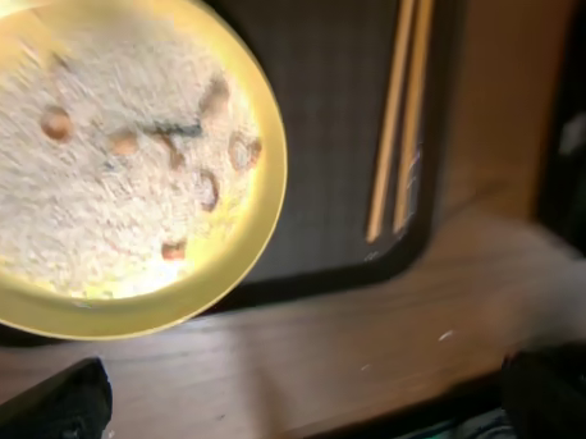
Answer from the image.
Reading the photo left to right like a line of English text, do you come to the wooden chopstick located at (389, 103) before or after the photo's centre? after
Moving sideways, through which edge could the wooden chopstick located at (389, 103) leave the frame after the shorter trip: left or right? right
